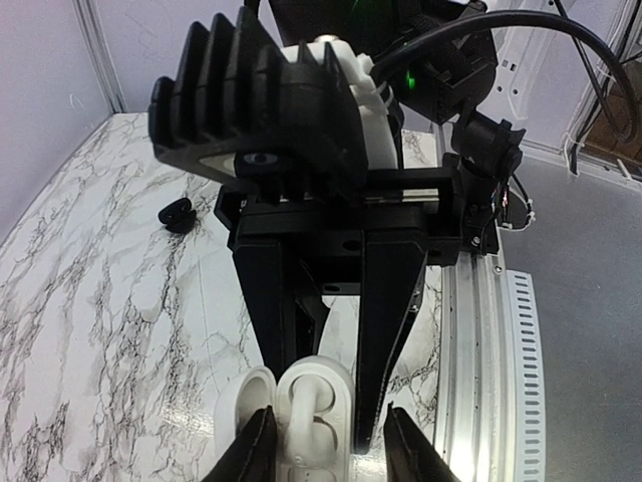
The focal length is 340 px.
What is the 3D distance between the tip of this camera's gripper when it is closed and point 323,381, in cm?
1.4

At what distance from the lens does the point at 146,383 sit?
30.0 centimetres

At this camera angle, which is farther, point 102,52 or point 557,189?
point 102,52

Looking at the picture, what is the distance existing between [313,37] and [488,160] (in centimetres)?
29.8

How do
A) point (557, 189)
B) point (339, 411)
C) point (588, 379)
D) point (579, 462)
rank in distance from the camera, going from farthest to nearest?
point (557, 189) > point (588, 379) > point (579, 462) > point (339, 411)

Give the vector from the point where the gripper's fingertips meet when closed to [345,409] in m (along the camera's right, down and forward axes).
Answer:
(0.005, -0.005, 0.001)

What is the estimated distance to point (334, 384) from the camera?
0.096 m

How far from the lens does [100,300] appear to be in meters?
0.355

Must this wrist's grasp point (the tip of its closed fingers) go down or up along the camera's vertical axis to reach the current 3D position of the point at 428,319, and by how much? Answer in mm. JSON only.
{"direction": "down", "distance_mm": 24}

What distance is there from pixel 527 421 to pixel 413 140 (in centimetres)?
45.8

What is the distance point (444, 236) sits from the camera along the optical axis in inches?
5.05

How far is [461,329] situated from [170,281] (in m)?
0.340

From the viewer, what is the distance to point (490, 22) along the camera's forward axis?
6.7 cm

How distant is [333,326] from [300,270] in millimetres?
223

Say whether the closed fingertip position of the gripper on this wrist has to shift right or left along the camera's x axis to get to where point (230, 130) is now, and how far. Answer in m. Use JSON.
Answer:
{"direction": "left", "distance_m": 0.016}

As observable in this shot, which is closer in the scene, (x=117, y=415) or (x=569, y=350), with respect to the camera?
(x=117, y=415)

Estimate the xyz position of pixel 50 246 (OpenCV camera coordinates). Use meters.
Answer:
(-0.430, -0.002, 0.406)

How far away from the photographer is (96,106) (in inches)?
24.11

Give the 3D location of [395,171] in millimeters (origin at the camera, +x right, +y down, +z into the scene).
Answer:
(25, -28, 121)

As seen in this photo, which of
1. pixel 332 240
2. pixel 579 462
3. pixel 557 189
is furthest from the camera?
pixel 557 189

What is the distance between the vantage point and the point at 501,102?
1.056ft

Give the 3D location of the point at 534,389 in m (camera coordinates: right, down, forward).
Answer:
(0.223, 0.152, 0.297)

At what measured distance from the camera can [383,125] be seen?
0.338ft

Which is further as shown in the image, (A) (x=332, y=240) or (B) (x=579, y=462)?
(B) (x=579, y=462)

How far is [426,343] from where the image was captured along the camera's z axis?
0.332m

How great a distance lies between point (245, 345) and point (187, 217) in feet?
0.630

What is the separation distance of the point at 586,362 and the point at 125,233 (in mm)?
627
